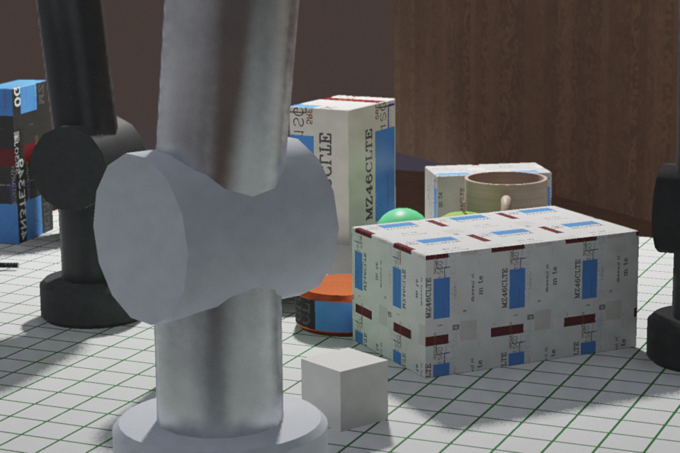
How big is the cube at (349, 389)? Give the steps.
Actual size: about 5.9 cm
Opposite edges: (302, 389), (387, 389)
Apparent size = 387 - 302 = 85 px
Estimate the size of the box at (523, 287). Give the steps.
Actual size: about 22.7 cm
Opposite edges: (353, 306), (637, 276)
Apparent size = sqrt((637 - 353)^2 + (306 - 276)^2) = 286 px
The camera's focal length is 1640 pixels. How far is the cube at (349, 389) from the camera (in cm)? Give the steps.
Depth = focal length * actual size / apparent size = 1640 * 5.9 / 85 = 113.8 cm
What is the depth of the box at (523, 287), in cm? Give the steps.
Depth = focal length * actual size / apparent size = 1640 * 22.7 / 286 = 130.2 cm
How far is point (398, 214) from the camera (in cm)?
157.7
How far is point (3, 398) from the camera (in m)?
1.187
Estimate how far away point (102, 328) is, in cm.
137.8
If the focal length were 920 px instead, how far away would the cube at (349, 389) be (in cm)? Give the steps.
Depth = focal length * actual size / apparent size = 920 * 5.9 / 85 = 63.9 cm
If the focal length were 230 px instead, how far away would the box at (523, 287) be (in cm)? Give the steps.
Depth = focal length * actual size / apparent size = 230 * 22.7 / 286 = 18.3 cm
